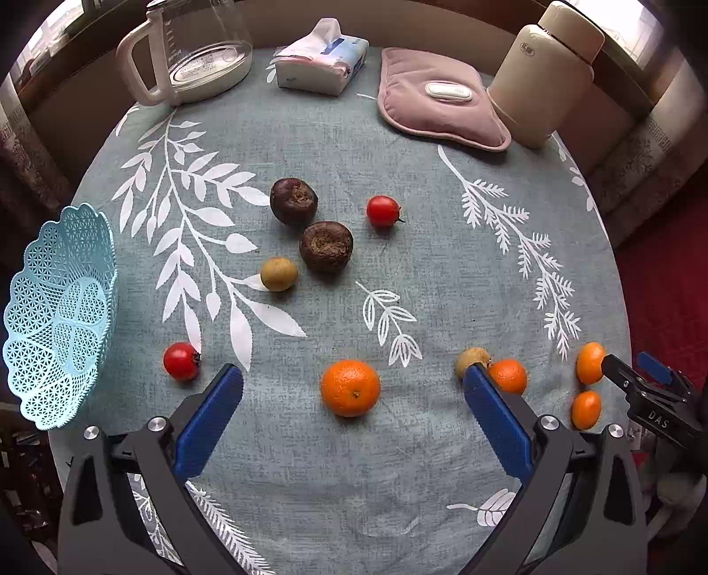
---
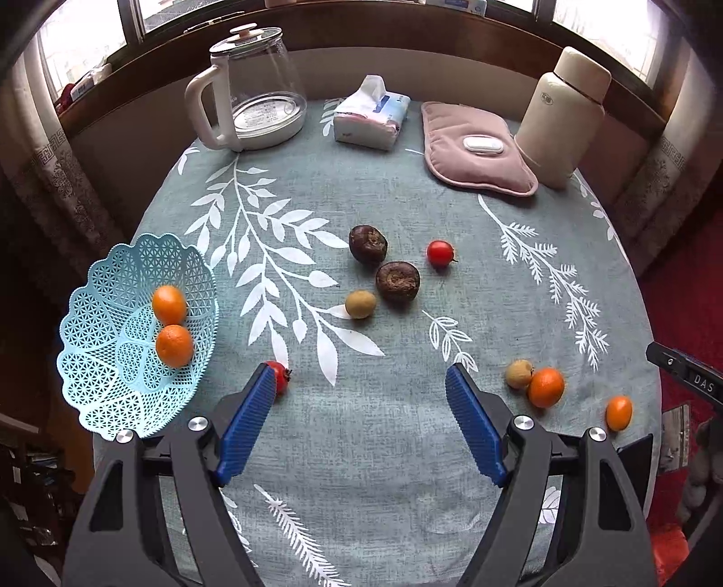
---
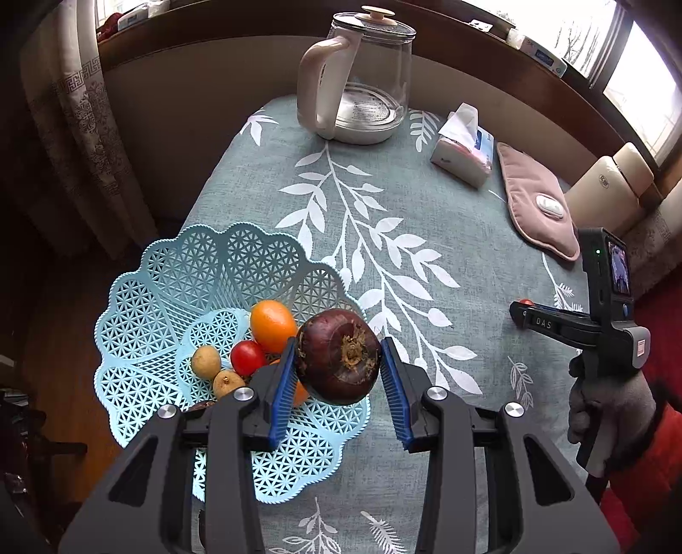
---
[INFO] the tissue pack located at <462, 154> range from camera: 320 mm
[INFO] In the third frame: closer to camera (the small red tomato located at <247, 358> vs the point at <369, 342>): the point at <369, 342>
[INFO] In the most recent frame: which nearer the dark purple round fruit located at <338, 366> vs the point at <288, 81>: the dark purple round fruit located at <338, 366>
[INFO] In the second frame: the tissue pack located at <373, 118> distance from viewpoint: 337 mm
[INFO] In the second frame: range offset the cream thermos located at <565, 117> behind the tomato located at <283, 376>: 38 mm
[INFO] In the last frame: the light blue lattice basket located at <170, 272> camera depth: 191 mm
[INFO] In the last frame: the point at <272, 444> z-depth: 62 mm
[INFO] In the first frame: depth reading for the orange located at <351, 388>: 165 mm
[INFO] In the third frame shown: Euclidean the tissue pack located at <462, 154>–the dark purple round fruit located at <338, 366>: 357 mm
